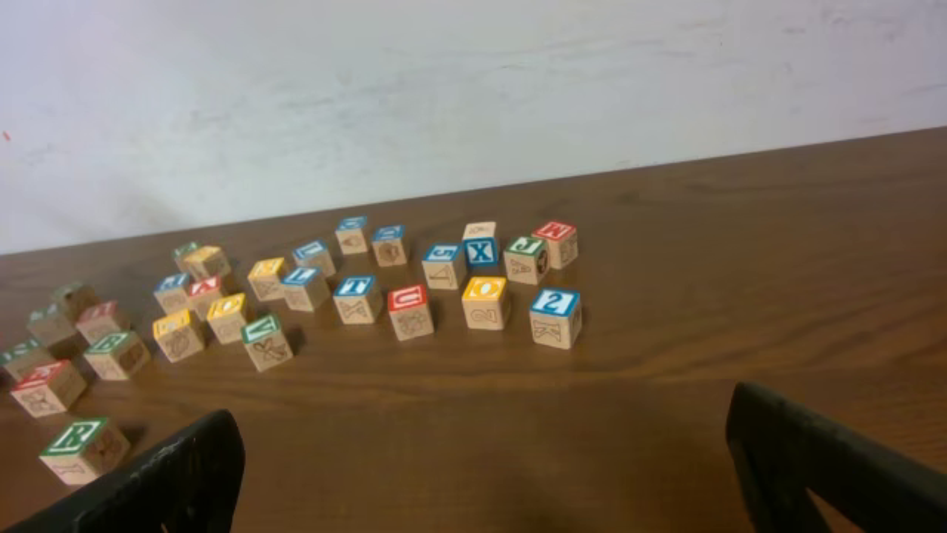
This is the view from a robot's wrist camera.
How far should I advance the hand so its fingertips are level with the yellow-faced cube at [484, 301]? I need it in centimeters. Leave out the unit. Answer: 25.0
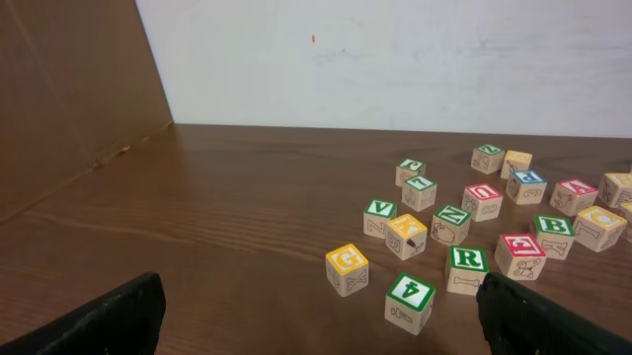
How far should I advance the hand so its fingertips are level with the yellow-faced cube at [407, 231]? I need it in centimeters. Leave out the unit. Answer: 19.3
